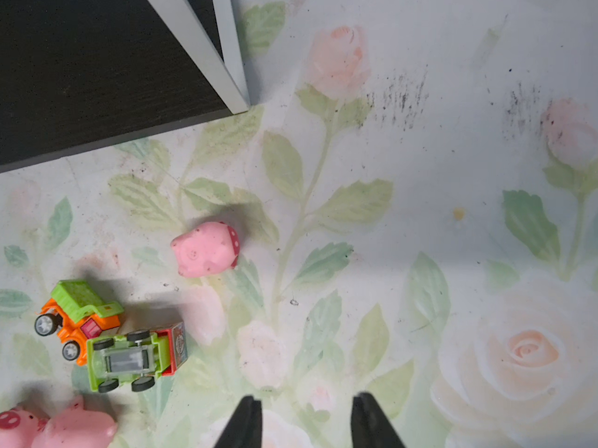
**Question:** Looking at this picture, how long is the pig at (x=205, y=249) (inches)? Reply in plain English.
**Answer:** The maximum extent of the pig at (x=205, y=249) is roughly 1.7 in.

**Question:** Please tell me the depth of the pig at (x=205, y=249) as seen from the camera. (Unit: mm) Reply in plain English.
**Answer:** Along the camera's viewing axis, the pig at (x=205, y=249) is 196 mm out.

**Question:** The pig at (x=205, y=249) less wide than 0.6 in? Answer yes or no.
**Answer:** No.

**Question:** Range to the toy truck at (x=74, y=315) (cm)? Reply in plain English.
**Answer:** The estimated depth of the toy truck at (x=74, y=315) from the camera is 20.2 cm.

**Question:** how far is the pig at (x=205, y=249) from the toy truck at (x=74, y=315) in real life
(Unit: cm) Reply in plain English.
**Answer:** The direct distance between the toy truck at (x=74, y=315) and the pig at (x=205, y=249) works out to 9.6 cm.

